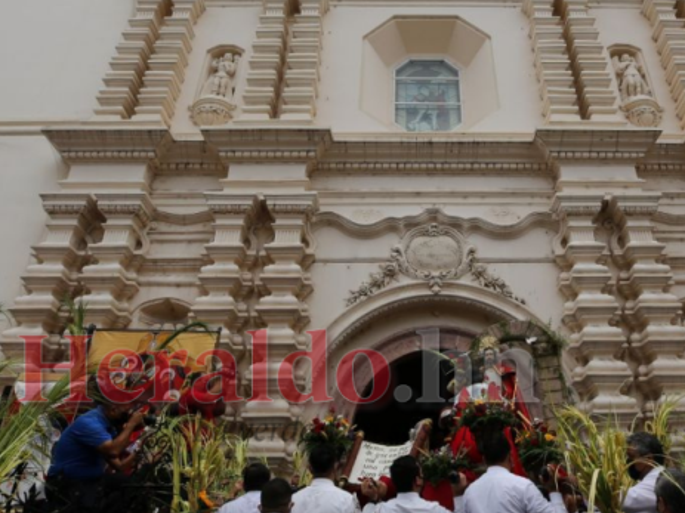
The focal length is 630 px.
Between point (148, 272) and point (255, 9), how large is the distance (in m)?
6.74

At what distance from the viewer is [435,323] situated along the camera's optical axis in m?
10.3

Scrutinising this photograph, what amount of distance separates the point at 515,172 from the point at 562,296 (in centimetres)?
249

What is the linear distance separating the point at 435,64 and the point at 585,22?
132 inches

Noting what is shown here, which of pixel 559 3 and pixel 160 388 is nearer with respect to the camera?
pixel 160 388

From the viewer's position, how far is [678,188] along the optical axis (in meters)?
10.8

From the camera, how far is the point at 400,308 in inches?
401

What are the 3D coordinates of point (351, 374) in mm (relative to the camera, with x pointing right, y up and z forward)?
(165, -1805, 9903)

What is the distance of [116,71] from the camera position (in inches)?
503

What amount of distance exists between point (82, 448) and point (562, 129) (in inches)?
339

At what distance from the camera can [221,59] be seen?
43.7ft

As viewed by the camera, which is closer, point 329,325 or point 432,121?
point 329,325

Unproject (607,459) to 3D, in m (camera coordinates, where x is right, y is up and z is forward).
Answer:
(1.96, -1.50, 4.59)

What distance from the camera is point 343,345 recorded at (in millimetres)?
10159

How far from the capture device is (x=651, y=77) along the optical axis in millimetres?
12347

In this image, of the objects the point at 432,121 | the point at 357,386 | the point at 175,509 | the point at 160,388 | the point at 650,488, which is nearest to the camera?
the point at 650,488

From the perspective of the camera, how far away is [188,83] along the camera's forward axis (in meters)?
13.2

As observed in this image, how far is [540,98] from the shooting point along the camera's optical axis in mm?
12064

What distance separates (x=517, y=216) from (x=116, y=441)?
7.53 metres

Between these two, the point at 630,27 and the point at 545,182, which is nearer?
the point at 545,182

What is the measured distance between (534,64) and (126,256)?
863cm

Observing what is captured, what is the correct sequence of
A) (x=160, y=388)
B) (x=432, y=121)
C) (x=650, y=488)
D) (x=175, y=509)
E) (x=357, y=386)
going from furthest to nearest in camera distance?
(x=432, y=121)
(x=357, y=386)
(x=160, y=388)
(x=175, y=509)
(x=650, y=488)

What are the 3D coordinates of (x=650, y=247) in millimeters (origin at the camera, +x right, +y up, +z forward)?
(4988, 136, 9762)
